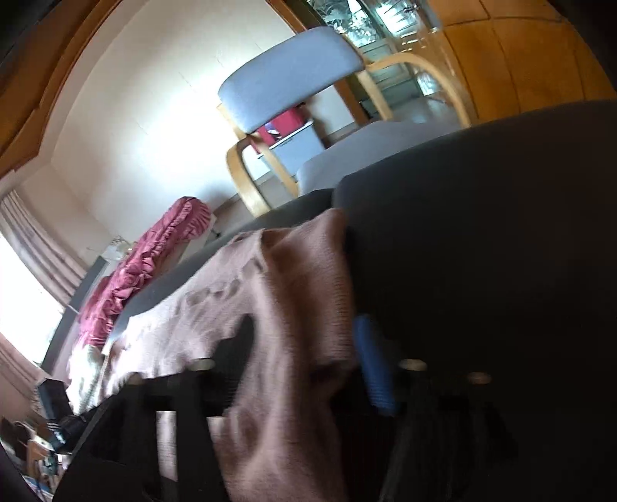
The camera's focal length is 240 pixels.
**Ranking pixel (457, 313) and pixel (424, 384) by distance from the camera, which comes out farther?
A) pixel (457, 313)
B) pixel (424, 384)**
A

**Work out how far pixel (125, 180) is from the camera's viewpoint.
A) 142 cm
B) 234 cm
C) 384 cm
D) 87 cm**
B

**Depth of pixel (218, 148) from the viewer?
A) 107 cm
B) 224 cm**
B

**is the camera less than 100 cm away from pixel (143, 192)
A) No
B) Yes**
A

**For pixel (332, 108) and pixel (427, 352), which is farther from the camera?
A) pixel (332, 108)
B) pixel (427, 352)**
A

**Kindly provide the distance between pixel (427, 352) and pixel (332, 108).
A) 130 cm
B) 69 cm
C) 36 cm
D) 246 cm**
D

